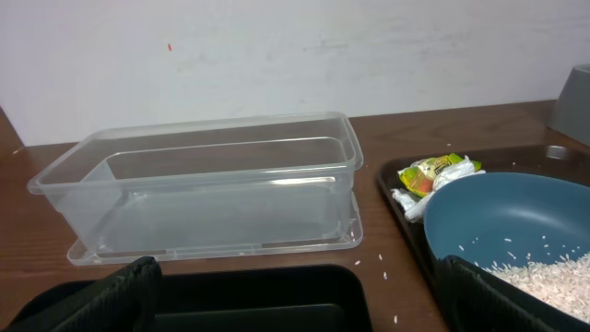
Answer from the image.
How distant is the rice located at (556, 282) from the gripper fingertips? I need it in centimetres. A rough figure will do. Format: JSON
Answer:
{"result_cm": 28}
